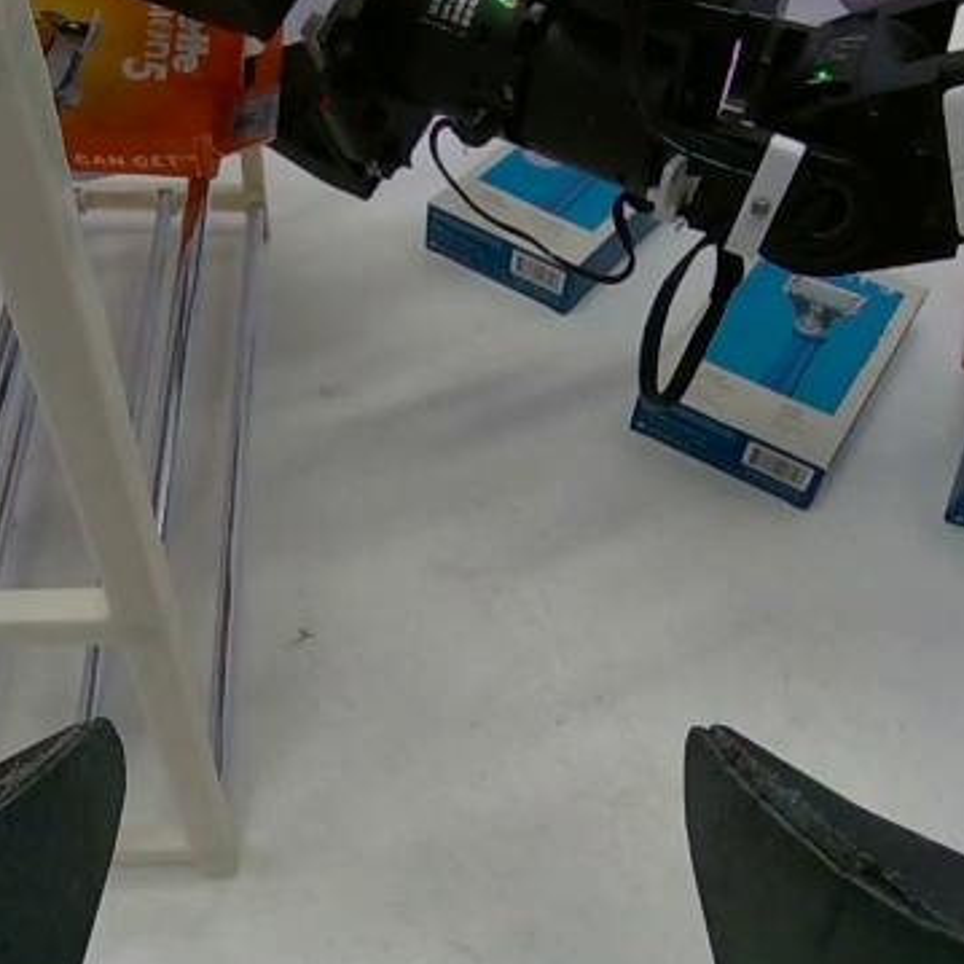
What distance lies between the orange box seen at column 165, row 92 and the tips of the gripper? A rough figure will do.
=> 0.34 m.
